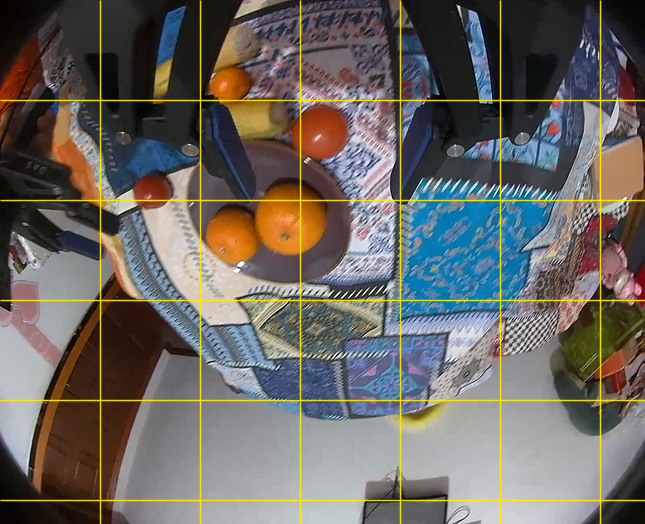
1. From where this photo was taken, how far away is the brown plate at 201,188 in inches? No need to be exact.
10 inches
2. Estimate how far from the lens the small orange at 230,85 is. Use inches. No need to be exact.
6 inches
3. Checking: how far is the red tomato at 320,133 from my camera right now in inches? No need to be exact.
7 inches
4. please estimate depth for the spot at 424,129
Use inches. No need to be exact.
3 inches
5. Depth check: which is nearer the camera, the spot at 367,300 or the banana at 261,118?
the banana at 261,118
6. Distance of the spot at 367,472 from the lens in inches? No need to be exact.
35 inches
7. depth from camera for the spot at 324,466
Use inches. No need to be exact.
39 inches
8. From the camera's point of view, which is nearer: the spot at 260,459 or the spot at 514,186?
the spot at 514,186
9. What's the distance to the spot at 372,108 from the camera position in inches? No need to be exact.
7 inches
